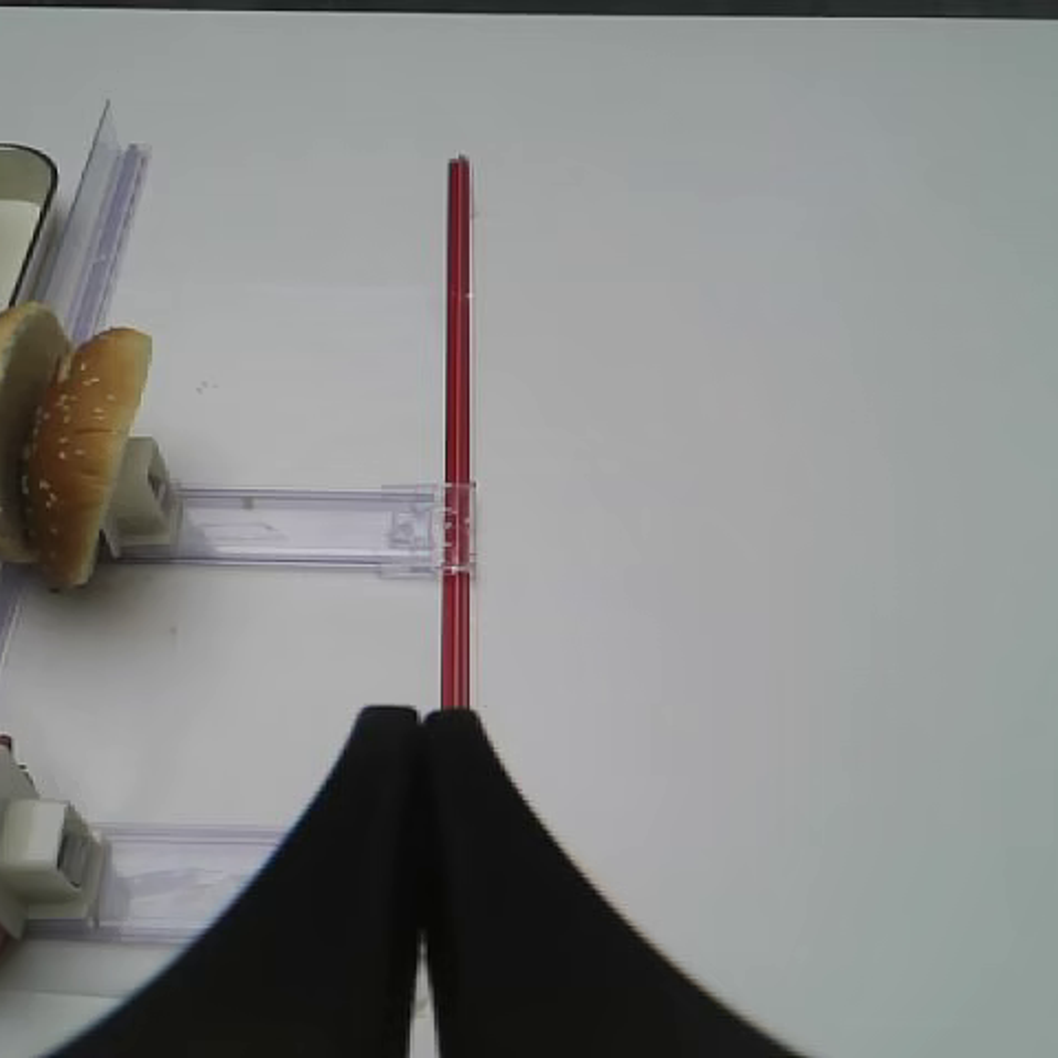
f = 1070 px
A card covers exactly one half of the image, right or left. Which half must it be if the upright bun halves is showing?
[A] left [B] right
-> [B] right
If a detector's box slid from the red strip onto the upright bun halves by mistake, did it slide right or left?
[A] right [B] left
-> [B] left
